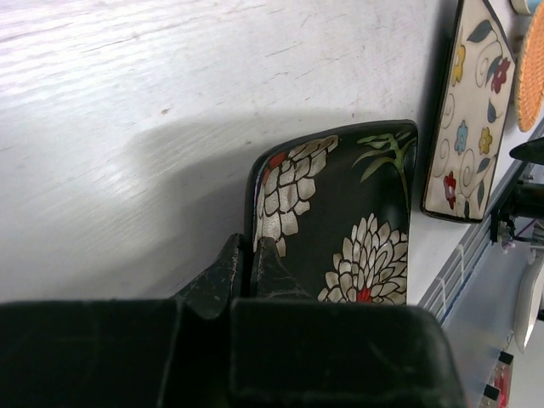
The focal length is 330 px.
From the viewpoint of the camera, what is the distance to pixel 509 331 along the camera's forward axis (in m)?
0.857

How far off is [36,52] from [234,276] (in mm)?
97

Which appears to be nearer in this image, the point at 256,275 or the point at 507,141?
the point at 256,275

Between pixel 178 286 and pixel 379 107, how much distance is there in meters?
0.195

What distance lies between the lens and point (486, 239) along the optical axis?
549 millimetres

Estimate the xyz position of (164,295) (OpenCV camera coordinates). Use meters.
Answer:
(-0.047, 0.041, 0.155)

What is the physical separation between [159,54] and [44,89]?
4.5 centimetres

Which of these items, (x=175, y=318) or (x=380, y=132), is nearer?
(x=175, y=318)

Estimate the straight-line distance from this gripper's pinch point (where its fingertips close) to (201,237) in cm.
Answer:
3.0

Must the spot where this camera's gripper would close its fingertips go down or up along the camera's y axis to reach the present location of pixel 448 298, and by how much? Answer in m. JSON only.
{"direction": "down", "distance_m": 0.111}

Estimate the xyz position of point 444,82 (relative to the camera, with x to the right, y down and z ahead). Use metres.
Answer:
(0.161, -0.112, 0.296)

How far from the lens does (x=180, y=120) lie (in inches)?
5.75

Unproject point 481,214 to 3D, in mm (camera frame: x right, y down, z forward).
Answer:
(281, 10, 430)

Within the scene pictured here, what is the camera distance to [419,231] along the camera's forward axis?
34.3 cm

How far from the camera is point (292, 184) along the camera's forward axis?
0.555ft

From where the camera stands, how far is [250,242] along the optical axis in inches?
5.17

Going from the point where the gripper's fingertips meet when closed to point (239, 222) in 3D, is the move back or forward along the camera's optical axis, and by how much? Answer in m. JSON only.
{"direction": "forward", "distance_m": 0.029}

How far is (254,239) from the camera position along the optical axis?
0.134 metres

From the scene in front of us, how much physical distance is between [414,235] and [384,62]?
0.173 meters

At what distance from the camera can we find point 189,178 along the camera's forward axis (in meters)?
0.154

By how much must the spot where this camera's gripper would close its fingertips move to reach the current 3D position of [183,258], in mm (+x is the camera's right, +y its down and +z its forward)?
(-34, 8, 9)

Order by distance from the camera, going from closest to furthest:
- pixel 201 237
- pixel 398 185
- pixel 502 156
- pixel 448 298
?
pixel 201 237, pixel 398 185, pixel 448 298, pixel 502 156

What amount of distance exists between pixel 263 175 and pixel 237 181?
0.116 ft

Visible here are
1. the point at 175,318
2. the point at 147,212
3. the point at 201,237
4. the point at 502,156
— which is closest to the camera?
the point at 175,318

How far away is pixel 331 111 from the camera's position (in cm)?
21.5

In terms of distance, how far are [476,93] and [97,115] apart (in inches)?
15.42

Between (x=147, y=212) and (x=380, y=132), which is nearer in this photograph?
(x=147, y=212)
